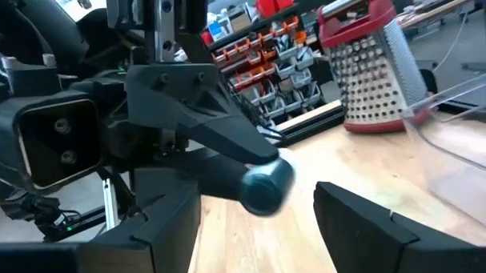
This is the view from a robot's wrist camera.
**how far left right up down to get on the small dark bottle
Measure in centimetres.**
0.2 centimeters to the left, 0.4 centimeters up

